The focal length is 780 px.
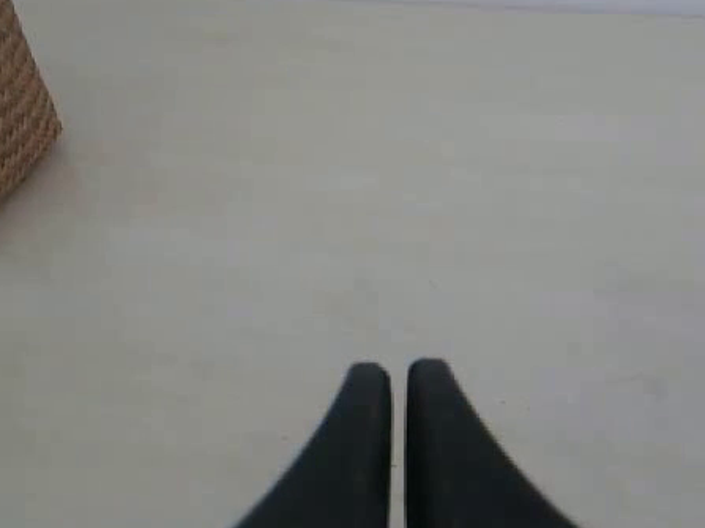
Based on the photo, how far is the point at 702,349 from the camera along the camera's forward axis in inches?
13.57

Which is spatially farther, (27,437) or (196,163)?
(196,163)

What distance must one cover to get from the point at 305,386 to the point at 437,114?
0.798 ft

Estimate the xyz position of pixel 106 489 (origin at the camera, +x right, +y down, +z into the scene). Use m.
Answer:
(-0.096, 0.088, 0.323)

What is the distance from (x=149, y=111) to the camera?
1.834 ft

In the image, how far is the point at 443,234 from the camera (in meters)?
0.422

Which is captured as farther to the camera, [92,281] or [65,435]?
[92,281]

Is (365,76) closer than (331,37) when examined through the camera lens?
Yes

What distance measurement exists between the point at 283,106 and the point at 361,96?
56 millimetres

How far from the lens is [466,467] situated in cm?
8.7

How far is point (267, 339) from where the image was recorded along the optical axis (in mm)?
375

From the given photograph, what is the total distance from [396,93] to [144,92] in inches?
7.41

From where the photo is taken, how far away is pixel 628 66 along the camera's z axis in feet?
1.802

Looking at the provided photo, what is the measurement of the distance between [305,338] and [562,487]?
0.444ft

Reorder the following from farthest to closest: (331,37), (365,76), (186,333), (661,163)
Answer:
1. (331,37)
2. (365,76)
3. (661,163)
4. (186,333)

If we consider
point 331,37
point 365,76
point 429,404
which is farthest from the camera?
point 331,37

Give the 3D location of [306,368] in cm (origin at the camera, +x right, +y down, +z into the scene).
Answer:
(-2.1, 4.7, 35.9)

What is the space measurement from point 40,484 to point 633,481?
0.765 ft

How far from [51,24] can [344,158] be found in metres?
0.364

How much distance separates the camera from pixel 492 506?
0.080 metres

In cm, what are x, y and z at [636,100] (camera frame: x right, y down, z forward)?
(19.2, -11.1, 51.2)

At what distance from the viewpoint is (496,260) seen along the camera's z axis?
1.319 feet

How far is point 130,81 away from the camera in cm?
59.9
